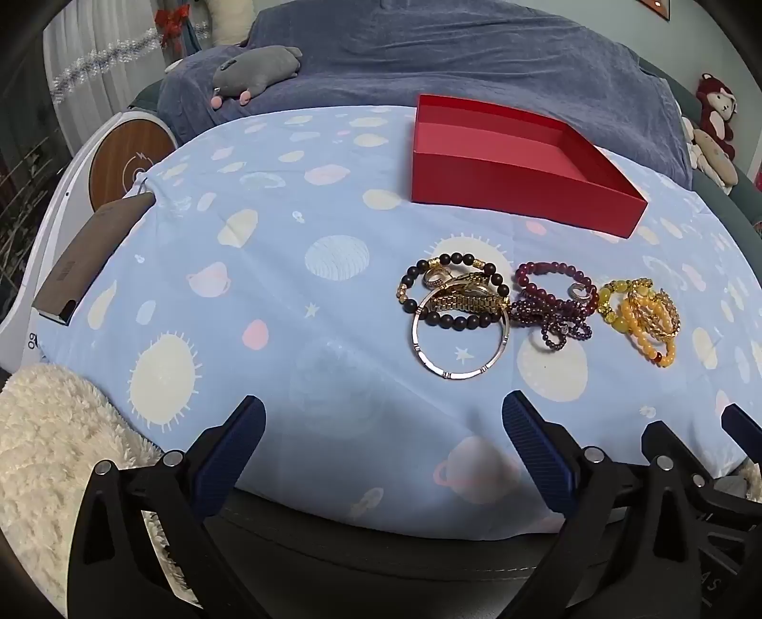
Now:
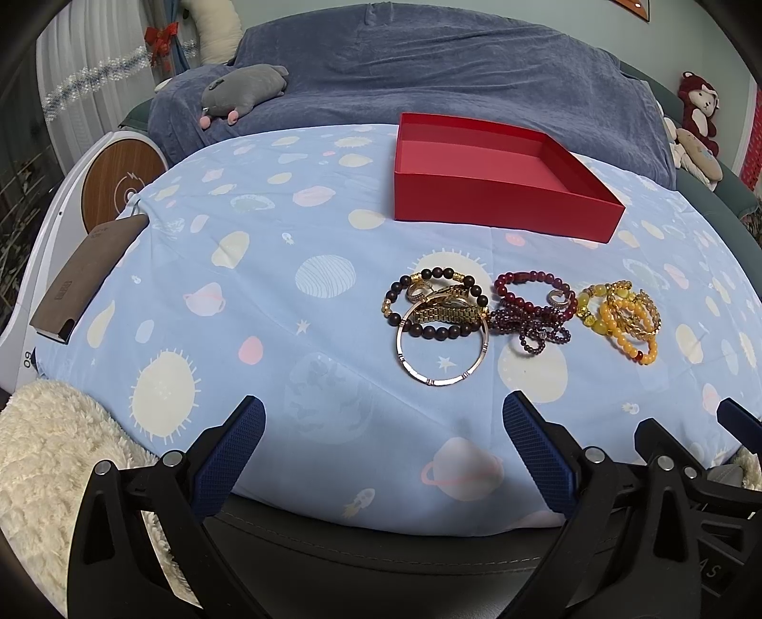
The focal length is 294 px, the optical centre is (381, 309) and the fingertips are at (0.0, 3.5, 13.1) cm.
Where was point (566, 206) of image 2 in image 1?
[587, 197]
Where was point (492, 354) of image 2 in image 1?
[511, 348]
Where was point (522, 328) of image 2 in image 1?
[544, 321]
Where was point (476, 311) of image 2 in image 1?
[497, 301]
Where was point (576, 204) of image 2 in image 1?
[598, 195]
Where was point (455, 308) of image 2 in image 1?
[475, 297]
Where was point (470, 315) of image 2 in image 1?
[491, 305]
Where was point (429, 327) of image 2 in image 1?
[446, 316]
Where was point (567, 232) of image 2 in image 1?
[588, 224]
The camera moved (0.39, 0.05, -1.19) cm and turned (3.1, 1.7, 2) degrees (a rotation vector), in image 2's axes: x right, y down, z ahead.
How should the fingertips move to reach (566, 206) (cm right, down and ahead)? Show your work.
Same point in image 1: (587, 197)
Lens distortion: too large to triangulate
Estimated depth: about 22.5 cm
Right of the camera: about 17.4 cm
Down from the camera: about -9.7 cm
Offset = (right, down, depth) - fingertips = (17.4, -9.7, 22.5) - (0.0, 3.5, 13.1) = (17.4, -13.2, 9.4) cm
Between the fingers? no
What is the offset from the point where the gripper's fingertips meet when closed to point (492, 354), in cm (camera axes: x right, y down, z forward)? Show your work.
Same point in image 1: (511, 348)
Lens distortion: too large to triangulate
Estimated depth: about 17.3 cm
Right of the camera: about 6.9 cm
Down from the camera: about 2.8 cm
Offset = (right, down, depth) - fingertips = (6.9, 2.8, 17.3) - (0.0, 3.5, 13.1) = (6.9, -0.7, 4.2) cm
Between the fingers? no
